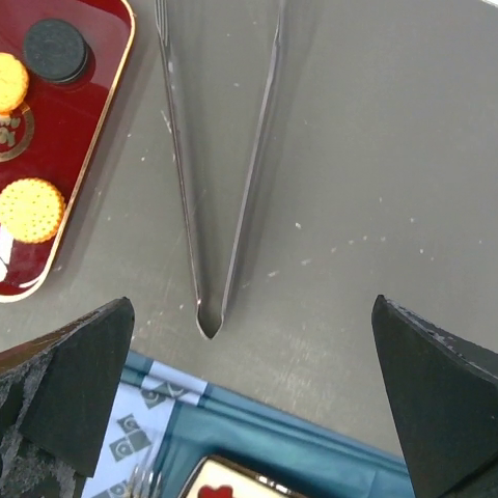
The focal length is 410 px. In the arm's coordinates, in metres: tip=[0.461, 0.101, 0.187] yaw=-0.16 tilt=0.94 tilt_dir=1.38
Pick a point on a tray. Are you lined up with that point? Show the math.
Tray: pixel (47, 140)
Going straight down, the gripper lands at: (246, 293)
Error right in the image ≈ -0.153 m
Error up in the image ≈ 0.115 m
Image right, in the arm's axes = (cos(yaw), sin(yaw)) = (cos(-0.16), sin(-0.16)) = (0.987, -0.159)
Image up, in the arm's axes = (-sin(yaw), cos(yaw)) = (0.159, 0.987)
Move = error right * image right + error up * image up = -0.153 * (0.987, -0.159) + 0.115 * (0.159, 0.987) = (-0.133, 0.138) m
Goal = tip + move = (0.461, 0.101) + (-0.133, 0.138) = (0.328, 0.239) m
Distance to move = sqrt((-0.133)^2 + 0.138^2) = 0.192 m
Lined up (within 0.02 m)? 0.192 >= 0.02, so no
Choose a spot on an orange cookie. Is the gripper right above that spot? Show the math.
Orange cookie: pixel (30, 204)
Going straight down, the gripper lands at: (246, 293)
Error right in the image ≈ -0.159 m
Error up in the image ≈ 0.063 m
Image right, in the arm's axes = (cos(yaw), sin(yaw)) = (cos(-0.16), sin(-0.16)) = (0.987, -0.159)
Image up, in the arm's axes = (-sin(yaw), cos(yaw)) = (0.159, 0.987)
Move = error right * image right + error up * image up = -0.159 * (0.987, -0.159) + 0.063 * (0.159, 0.987) = (-0.147, 0.087) m
Goal = tip + move = (0.461, 0.101) + (-0.147, 0.087) = (0.314, 0.188) m
Distance to move = sqrt((-0.147)^2 + 0.087^2) = 0.171 m
Lined up (within 0.02 m)? 0.171 >= 0.02, so no
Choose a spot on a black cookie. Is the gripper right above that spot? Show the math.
Black cookie: pixel (56, 49)
Going straight down, the gripper lands at: (246, 293)
Error right in the image ≈ -0.142 m
Error up in the image ≈ 0.179 m
Image right, in the arm's axes = (cos(yaw), sin(yaw)) = (cos(-0.16), sin(-0.16)) = (0.987, -0.159)
Image up, in the arm's axes = (-sin(yaw), cos(yaw)) = (0.159, 0.987)
Move = error right * image right + error up * image up = -0.142 * (0.987, -0.159) + 0.179 * (0.159, 0.987) = (-0.112, 0.199) m
Goal = tip + move = (0.461, 0.101) + (-0.112, 0.199) = (0.349, 0.300) m
Distance to move = sqrt((-0.112)^2 + 0.199^2) = 0.228 m
Lined up (within 0.02 m)? 0.228 >= 0.02, so no
